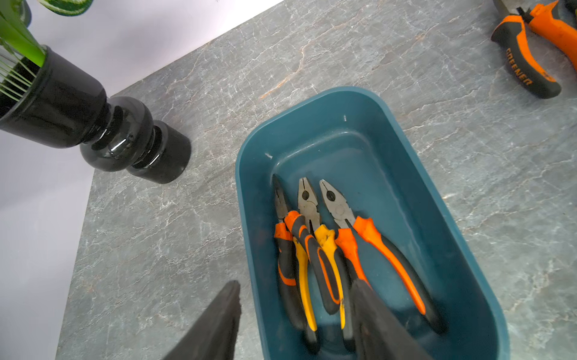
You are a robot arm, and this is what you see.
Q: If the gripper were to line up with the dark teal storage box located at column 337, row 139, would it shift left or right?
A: The dark teal storage box lies to the gripper's right.
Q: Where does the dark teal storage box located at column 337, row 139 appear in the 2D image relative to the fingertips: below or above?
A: In the 2D image, the dark teal storage box located at column 337, row 139 is above the fingertips.
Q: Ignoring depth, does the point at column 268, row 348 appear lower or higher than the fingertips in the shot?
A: In the shot, the point at column 268, row 348 appears lower than the fingertips.
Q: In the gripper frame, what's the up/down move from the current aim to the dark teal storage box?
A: The vertical component of the dark teal storage box's offset from the gripper axis, in the wrist image, is 1.1 cm up.
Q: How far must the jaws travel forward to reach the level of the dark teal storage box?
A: In the gripper's forward direction, the gap from the tips to the dark teal storage box measures 19.3 cm.
